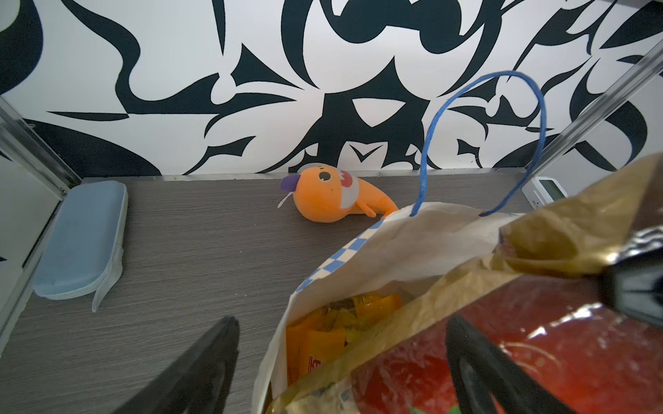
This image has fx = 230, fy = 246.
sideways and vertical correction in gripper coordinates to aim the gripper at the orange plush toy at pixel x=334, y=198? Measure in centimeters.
In the gripper's frame, pointing the fingers straight at the orange plush toy at pixel x=334, y=198 calls for a shift of 0.6 cm left and 9.1 cm down.

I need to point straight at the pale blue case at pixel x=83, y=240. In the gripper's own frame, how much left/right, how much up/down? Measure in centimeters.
In the gripper's own frame, pointing the fingers straight at the pale blue case at pixel x=83, y=240 calls for a shift of 37.6 cm left and 11.6 cm down.

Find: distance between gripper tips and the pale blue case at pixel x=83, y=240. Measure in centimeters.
Looks like 45.0 cm.

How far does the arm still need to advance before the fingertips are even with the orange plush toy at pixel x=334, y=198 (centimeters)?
Something like 29.7 cm.

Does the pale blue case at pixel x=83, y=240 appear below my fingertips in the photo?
No.

